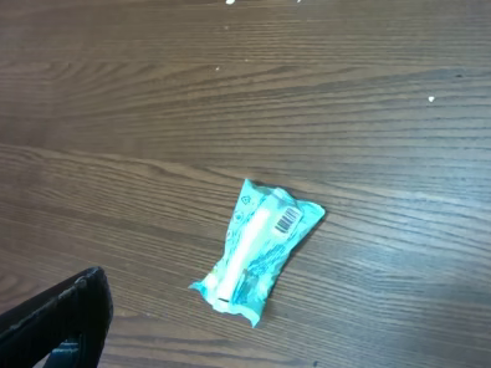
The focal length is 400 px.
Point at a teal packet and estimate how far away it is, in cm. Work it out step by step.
Position in the image: (272, 220)
Edge pixels: (225, 312), (287, 193)
Apparent size = sqrt((287 - 225)^2 + (312 - 193)^2) = 134 px
Real size: about 12.0 cm
Depth = focal length * real size / apparent size = 400 * 12.0 / 134 = 35.8 cm
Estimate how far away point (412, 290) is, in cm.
34.5
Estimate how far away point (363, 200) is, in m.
0.377
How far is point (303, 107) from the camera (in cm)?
42.1
